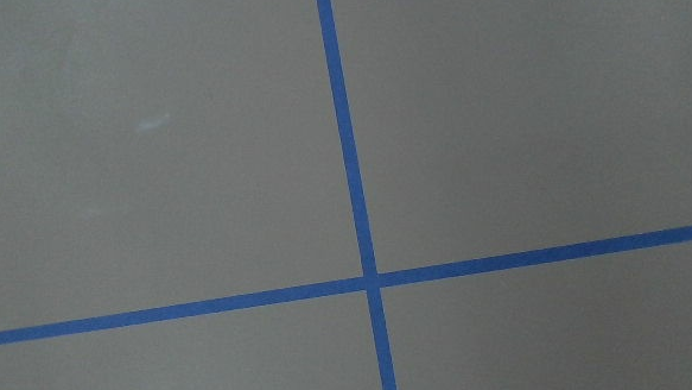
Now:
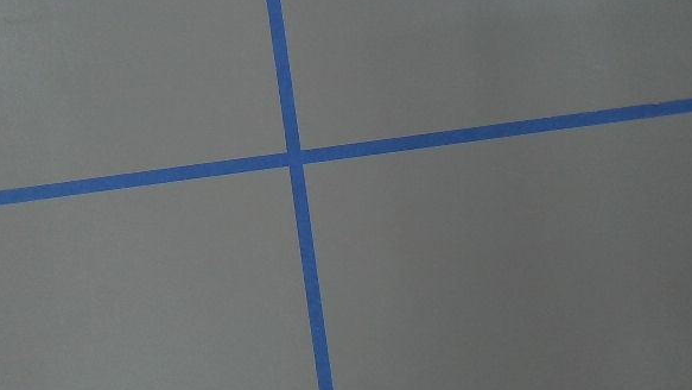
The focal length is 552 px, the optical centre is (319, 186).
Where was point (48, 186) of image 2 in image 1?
[139, 312]
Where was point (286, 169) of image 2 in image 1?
[363, 293]
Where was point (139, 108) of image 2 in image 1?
[219, 237]
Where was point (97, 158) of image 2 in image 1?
[183, 286]
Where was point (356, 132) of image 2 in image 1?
[433, 255]
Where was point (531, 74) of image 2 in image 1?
[617, 189]
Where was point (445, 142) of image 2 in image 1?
[526, 262]
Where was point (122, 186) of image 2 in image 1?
[207, 312]
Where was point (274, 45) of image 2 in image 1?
[347, 170]
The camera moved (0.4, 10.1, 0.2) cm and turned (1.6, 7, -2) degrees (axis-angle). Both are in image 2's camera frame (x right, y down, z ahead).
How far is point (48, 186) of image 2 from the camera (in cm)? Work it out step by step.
Same point in image 1: (139, 312)
Lens distortion: small
Corrected for the turn = (139, 312) rotated by (-1.6, -7, 2) degrees = (54, 327)
Shift in y = 327 - 186 = 141 px
Pixels from centre = 327 - 186 = 141 px
Depth = (focal length * move down - pixels from centre * move ahead) / shift = (552 * 10.1 - 141 * 0.2) / 141 = (5575.2 - 28.2) / 141 = 5547 / 141 = 39.3 cm
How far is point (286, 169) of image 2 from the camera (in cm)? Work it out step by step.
Same point in image 1: (363, 293)
Lens distortion: small
Corrected for the turn = (363, 293) rotated by (-1.6, -7, 2) degrees = (291, 309)
Shift in y = 309 - 169 = 140 px
Pixels from centre = 309 - 186 = 123 px
Depth = (focal length * move down - pixels from centre * move ahead) / shift = (552 * 10.1 - 123 * 0.2) / 140 = (5575.2 - 24.6) / 140 = 5550.6 / 140 = 39.6 cm
